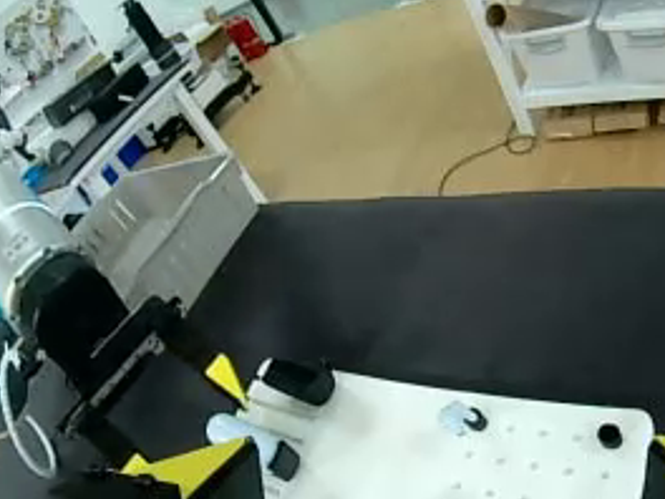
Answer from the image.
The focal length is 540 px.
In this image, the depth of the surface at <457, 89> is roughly 227.3 cm.
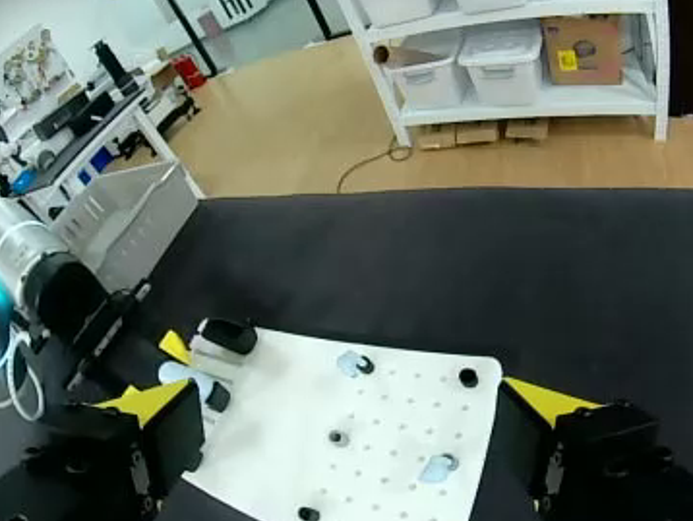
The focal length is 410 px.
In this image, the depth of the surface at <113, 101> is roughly 183.7 cm.
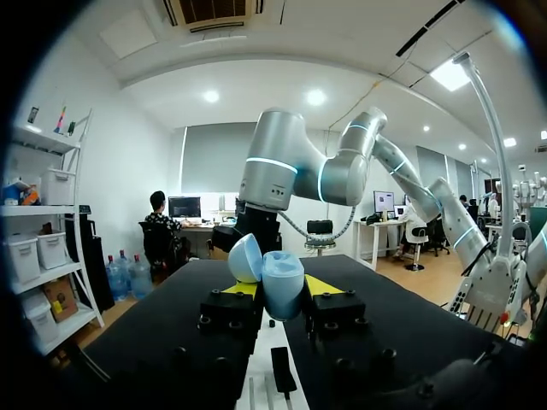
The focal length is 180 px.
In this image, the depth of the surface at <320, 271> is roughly 57.7 cm.
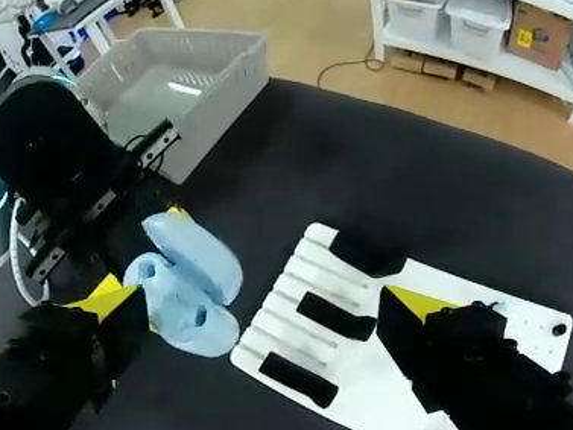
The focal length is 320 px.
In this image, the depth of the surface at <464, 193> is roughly 30.6 cm.
